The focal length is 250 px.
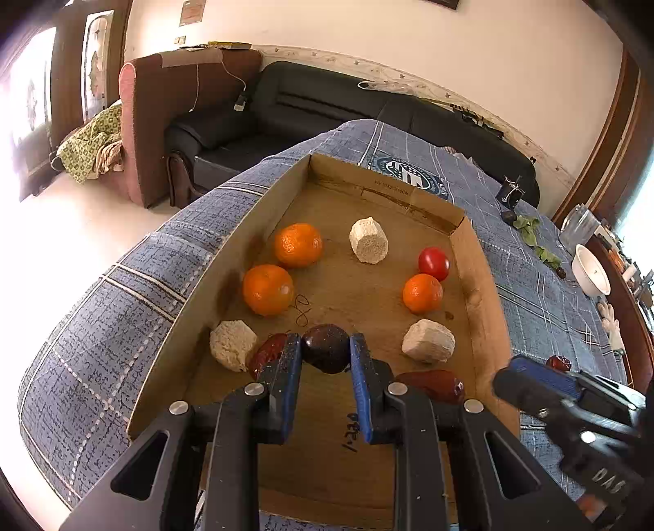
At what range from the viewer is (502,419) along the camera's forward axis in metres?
0.116

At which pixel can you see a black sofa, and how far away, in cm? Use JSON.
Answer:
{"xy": [327, 106], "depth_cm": 117.0}

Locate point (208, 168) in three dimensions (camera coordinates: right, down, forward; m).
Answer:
(-0.546, -0.497, 1.001)

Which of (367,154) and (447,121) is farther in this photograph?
(447,121)

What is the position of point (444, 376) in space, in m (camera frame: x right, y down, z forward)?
(0.069, 0.059, 0.127)

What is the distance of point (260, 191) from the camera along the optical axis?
0.774 feet

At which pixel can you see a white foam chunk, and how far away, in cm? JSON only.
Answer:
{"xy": [232, 345], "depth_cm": 12.1}

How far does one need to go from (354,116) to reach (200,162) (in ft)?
2.700

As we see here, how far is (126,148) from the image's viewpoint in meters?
0.891

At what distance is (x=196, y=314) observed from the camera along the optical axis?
0.119 meters

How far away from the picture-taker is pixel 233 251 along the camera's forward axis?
151 mm

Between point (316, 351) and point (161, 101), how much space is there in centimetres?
139.7

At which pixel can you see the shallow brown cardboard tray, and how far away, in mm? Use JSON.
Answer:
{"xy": [482, 294], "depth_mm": 196}

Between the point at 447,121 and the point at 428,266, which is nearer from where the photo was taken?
the point at 428,266

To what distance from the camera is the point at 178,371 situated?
10.3 centimetres

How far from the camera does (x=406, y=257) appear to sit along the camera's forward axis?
0.758ft

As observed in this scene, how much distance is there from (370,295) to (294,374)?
112mm

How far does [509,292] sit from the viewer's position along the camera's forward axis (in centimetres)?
25.3

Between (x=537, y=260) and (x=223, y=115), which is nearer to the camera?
(x=537, y=260)

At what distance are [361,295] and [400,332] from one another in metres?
0.040
